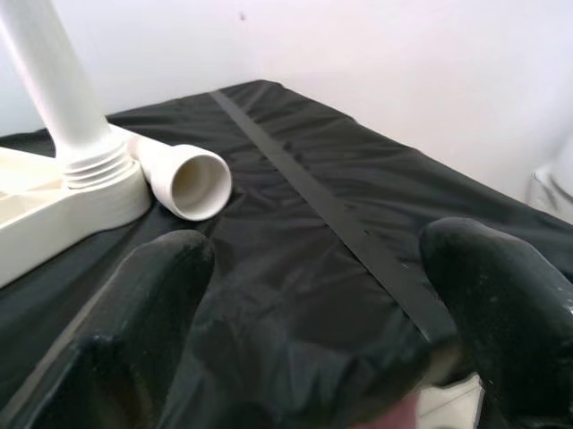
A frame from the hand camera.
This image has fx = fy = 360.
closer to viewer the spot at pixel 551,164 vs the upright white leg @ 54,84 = upright white leg @ 54,84
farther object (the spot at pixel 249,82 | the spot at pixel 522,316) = spot at pixel 249,82
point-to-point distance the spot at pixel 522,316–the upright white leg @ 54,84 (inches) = 11.5
